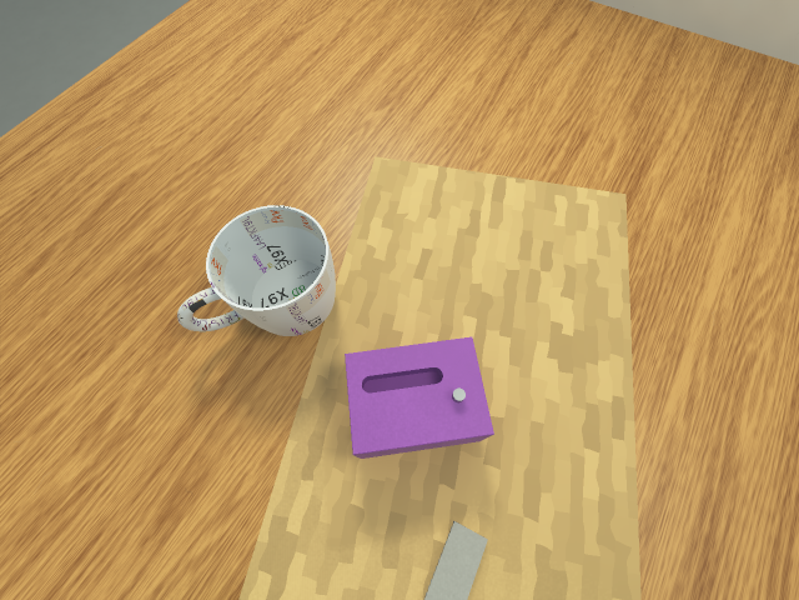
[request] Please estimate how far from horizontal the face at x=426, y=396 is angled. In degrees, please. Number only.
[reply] 0
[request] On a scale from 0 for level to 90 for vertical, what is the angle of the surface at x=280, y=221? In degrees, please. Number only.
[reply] 88
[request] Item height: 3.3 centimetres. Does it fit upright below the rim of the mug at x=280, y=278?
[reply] Yes
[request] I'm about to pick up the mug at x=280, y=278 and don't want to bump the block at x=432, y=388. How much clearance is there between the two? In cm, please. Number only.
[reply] 4.5
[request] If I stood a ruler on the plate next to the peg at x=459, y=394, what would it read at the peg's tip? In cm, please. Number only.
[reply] 0.7
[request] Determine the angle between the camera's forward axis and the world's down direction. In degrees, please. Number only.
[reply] 25
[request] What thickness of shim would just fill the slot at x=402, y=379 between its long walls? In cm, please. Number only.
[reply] 1.1
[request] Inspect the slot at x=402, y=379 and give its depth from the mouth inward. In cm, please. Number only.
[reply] 1.2
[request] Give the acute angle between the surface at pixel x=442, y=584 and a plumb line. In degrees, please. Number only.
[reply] 90
